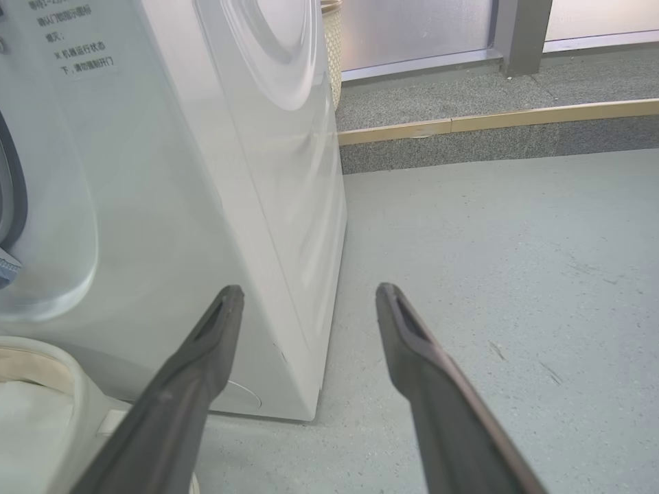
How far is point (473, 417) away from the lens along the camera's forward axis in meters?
0.07

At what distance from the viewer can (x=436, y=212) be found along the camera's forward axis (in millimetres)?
686

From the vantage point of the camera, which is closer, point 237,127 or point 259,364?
point 237,127

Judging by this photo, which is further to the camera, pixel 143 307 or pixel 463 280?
pixel 463 280

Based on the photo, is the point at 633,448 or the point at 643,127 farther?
the point at 643,127

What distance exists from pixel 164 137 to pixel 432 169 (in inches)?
28.12

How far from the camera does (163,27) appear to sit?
5.48 inches

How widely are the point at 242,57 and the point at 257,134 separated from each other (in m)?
0.05

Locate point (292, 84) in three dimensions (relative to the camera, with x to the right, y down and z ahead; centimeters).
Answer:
(-3.7, -15.9, 32.6)

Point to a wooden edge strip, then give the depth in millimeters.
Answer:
(558, 110), 710 millimeters

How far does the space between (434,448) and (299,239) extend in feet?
0.96

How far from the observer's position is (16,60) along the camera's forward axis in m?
0.16

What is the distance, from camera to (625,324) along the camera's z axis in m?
0.47

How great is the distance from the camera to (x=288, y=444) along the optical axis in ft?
1.37

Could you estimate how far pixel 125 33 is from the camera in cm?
13.2

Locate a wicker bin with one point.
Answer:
[332,42]

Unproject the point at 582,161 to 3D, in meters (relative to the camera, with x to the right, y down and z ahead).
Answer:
(0.541, -0.183, 0.742)

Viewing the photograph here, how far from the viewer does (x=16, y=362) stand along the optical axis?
0.36m

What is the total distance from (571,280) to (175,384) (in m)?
0.61
